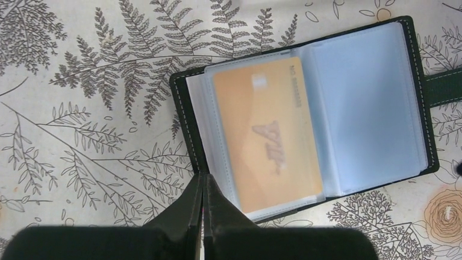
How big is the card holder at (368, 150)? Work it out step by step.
Physical span ≈ 15.2 cm
Edges: (192, 153), (423, 94)
Apparent span = √((423 - 192)² + (153 - 94)²) = 238 px
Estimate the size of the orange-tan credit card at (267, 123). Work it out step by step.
Physical span ≈ 8.4 cm
Edges: (255, 65), (284, 203)
Apparent span = √((284 - 255)² + (203 - 65)²) = 141 px
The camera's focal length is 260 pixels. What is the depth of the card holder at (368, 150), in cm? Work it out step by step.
Depth = focal length · physical span / apparent span = 260 · 15.2 / 238 = 16.6 cm
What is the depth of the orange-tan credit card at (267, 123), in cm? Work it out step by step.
Depth = focal length · physical span / apparent span = 260 · 8.4 / 141 = 15.5 cm
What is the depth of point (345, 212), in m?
0.175
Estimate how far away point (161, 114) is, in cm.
16.3
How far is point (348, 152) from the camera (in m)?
0.160
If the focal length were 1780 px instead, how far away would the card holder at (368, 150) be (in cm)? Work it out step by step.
Depth = focal length · physical span / apparent span = 1780 · 15.2 / 238 = 113.7 cm
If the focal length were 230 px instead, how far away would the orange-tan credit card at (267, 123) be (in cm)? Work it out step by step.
Depth = focal length · physical span / apparent span = 230 · 8.4 / 141 = 13.7 cm
